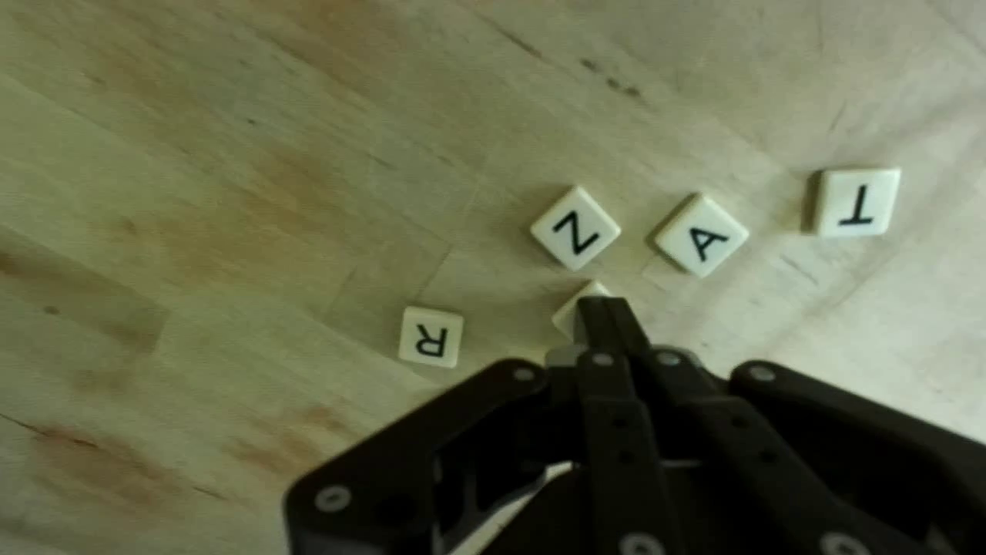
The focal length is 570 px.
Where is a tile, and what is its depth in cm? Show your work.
Location: (576, 230)
Edges: (551, 252), (600, 206)
Apparent size = √((600 - 551)² + (252 - 206)²) = 67 px
True size ≈ 1.9 cm
Depth = focal length · true size / apparent size = 570 · 1.9 / 67 = 16.2 cm
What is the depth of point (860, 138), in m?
0.15
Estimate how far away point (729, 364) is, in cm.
18.3
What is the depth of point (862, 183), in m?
0.15
